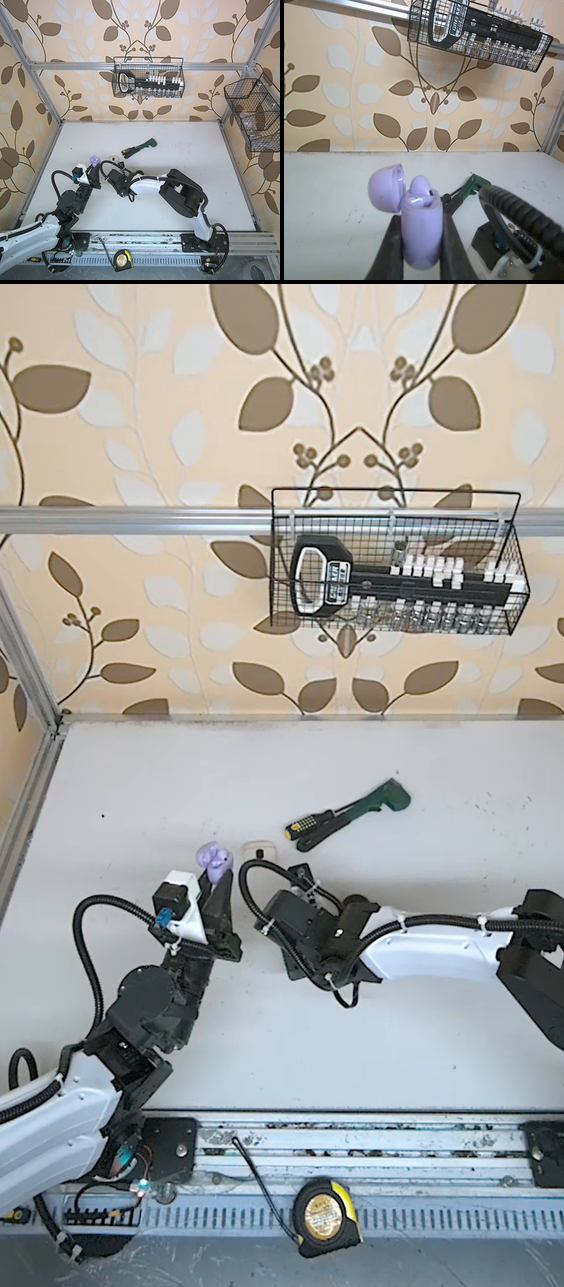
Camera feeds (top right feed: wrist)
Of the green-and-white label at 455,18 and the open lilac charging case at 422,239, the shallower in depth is the open lilac charging case.
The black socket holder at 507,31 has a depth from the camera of seventeen inches.
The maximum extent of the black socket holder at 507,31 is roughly fifteen inches.
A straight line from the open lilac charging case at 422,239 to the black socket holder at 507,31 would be nineteen inches long.
